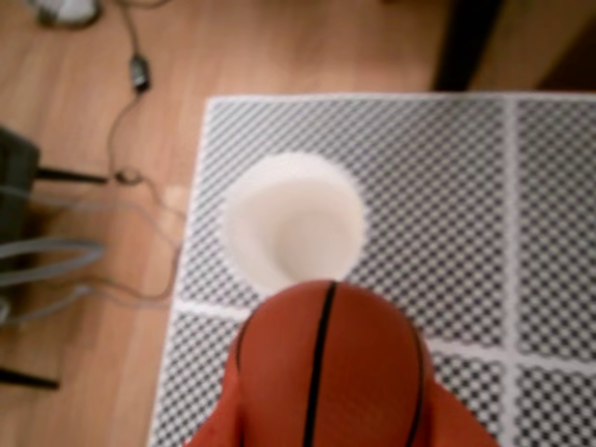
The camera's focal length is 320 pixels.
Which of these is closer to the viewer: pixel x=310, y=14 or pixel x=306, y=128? Pixel x=306, y=128.
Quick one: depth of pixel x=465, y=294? Roughly 250 millimeters.
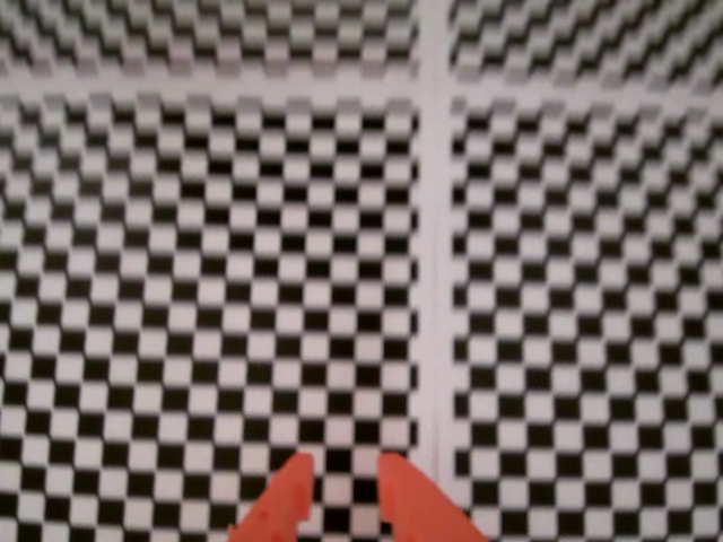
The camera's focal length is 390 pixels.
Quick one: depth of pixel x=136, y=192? Roughly 107 millimeters.
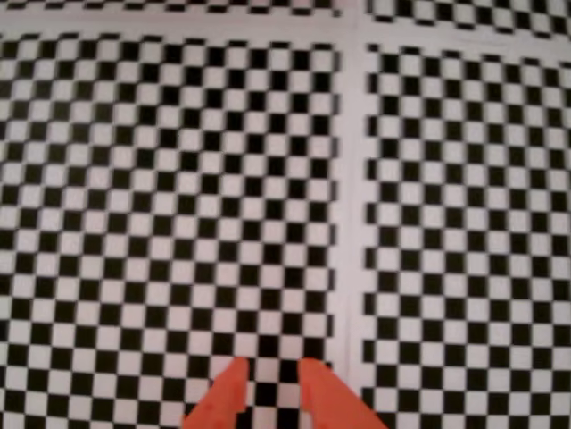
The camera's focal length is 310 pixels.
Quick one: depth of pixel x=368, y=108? Roughly 103 millimeters.
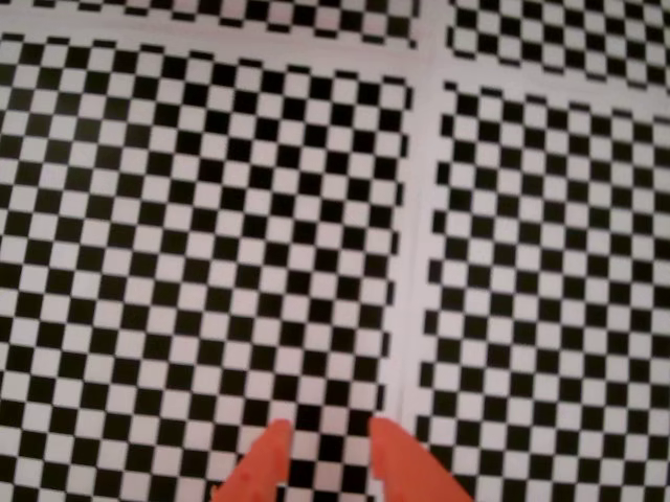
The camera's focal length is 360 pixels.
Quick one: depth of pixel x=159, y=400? Roughly 98 millimeters.
